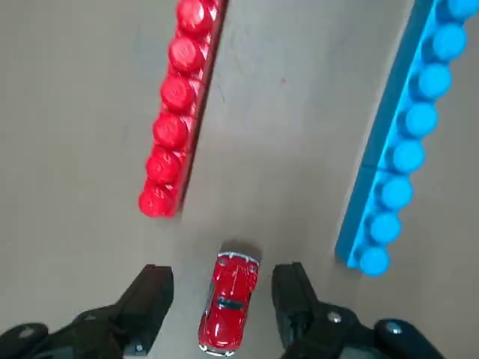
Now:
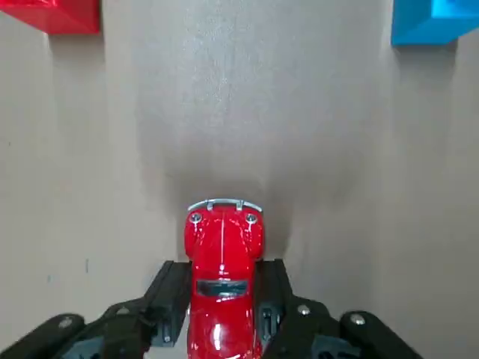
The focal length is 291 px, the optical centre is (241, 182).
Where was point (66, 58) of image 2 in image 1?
[158, 220]
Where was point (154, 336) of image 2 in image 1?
on the gripper
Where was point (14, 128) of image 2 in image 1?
[118, 247]
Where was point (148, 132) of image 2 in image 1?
[192, 268]
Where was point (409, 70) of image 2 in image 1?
[336, 272]
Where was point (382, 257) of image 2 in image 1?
out of view
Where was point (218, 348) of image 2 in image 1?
out of view
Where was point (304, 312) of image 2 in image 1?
on the gripper
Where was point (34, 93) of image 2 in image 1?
[135, 232]
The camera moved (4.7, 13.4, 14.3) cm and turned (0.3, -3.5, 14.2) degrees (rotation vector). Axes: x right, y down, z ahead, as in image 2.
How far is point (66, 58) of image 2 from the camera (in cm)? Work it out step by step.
Match in image 1: (158, 220)
Lens distortion: small
Corrected for the turn = (158, 220) rotated by (-0.3, 3.5, -14.2) degrees = (188, 238)
Shift in y = 238 − 58 = 180 px
Pixels from centre = 238 − 182 = 56 px
Depth = (focal length × move down − pixels from centre × move ahead) ÷ shift = (291 × 13.4 − 56 × 14.3) ÷ 180 = (3899.4 − 800.8) ÷ 180 = 3098.6 ÷ 180 = 17.2 cm
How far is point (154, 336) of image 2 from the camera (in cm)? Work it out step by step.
Match in image 1: it moves with the camera, so can't triangulate
Estimated depth ≈ 10.6 cm
